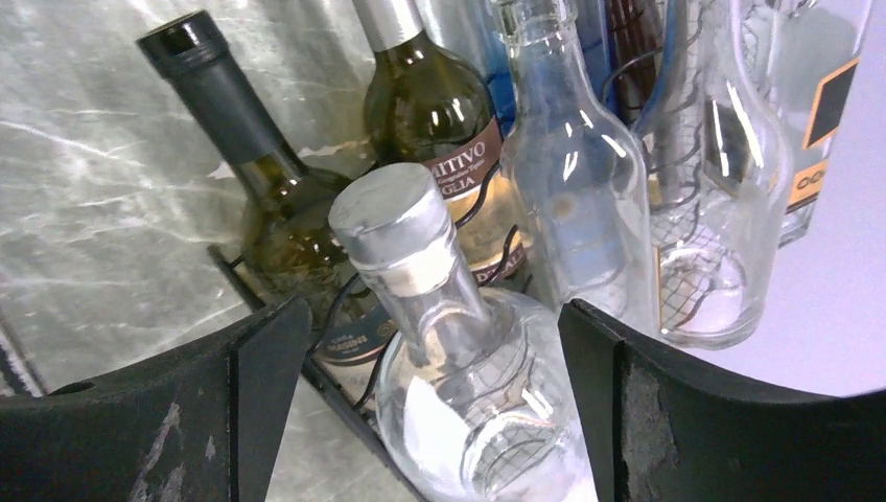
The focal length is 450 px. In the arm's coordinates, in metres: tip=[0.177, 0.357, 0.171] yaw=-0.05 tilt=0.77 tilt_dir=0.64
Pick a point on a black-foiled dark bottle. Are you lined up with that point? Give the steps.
Black-foiled dark bottle: at (294, 255)
Going straight down, the gripper lands at: (433, 305)
Gap right in the image ≈ -0.014 m
Gap up in the image ≈ -0.013 m (measured parallel to the ground, though from here the point appears above the landing spot)
Image right, in the arm's axes = (cos(yaw), sin(yaw)) = (cos(-0.05), sin(-0.05)) = (0.999, -0.050)
Image up, in the arm's axes = (-sin(yaw), cos(yaw)) = (0.050, 0.999)
Move = gap right · image right + gap up · image up = -0.014 · (0.999, -0.050) + (-0.013) · (0.050, 0.999) = (-0.015, -0.012) m
Target = tip + move = (0.177, 0.357) + (-0.015, -0.012) = (0.162, 0.345) m
Distance to move = √((-0.015)² + (-0.012)²) = 0.019 m
Lined up (within 0.02 m)? 0.019 < 0.02, so yes
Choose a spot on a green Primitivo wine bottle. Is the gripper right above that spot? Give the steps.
Green Primitivo wine bottle: at (428, 112)
Going straight down, the gripper lands at: (433, 305)
Gap right in the image ≈ 0.060 m
Gap up in the image ≈ 0.049 m
Image right, in the arm's axes = (cos(yaw), sin(yaw)) = (cos(-0.05), sin(-0.05)) = (0.999, -0.050)
Image up, in the arm's axes = (-sin(yaw), cos(yaw)) = (0.050, 0.999)
Move = gap right · image right + gap up · image up = 0.060 · (0.999, -0.050) + 0.049 · (0.050, 0.999) = (0.062, 0.046) m
Target = tip + move = (0.177, 0.357) + (0.062, 0.046) = (0.239, 0.403) m
Distance to move = √(0.062² + 0.046²) = 0.077 m
Lined up (within 0.02 m)? 0.077 ≥ 0.02, so no
